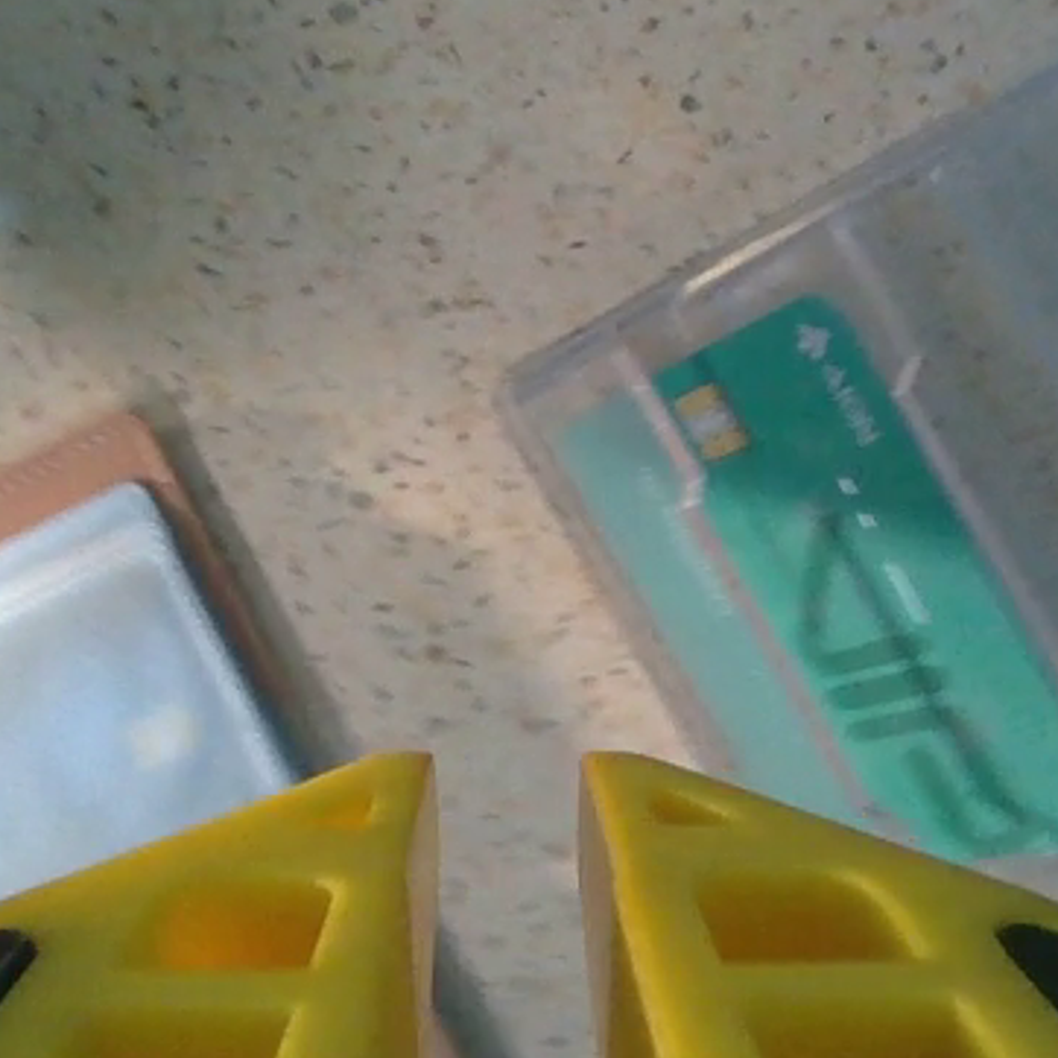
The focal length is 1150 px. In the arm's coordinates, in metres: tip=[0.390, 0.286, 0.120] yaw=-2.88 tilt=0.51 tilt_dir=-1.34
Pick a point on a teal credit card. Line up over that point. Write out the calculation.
Teal credit card: pixel (887, 650)
Spot straight below the gripper: (496, 616)
Gap right in the picture ≈ 0.059 m
Gap up in the picture ≈ -0.001 m
Picture right, in the arm's axes = (cos(yaw), sin(yaw)) = (cos(-2.88), sin(-2.88)) = (-0.966, -0.259)
Picture up, in the arm's axes = (-sin(yaw), cos(yaw)) = (0.259, -0.966)
Move = gap right × picture right + gap up × picture up = 0.059 × (-0.966, -0.259) + (-0.001) × (0.259, -0.966) = (-0.057, -0.014) m
Goal = tip + move = (0.390, 0.286) + (-0.057, -0.014) = (0.333, 0.272) m
Distance to move = √((-0.057)² + (-0.014)²) = 0.059 m
Lined up before moving (within 0.02 m)? 0.059 ≥ 0.02, so no
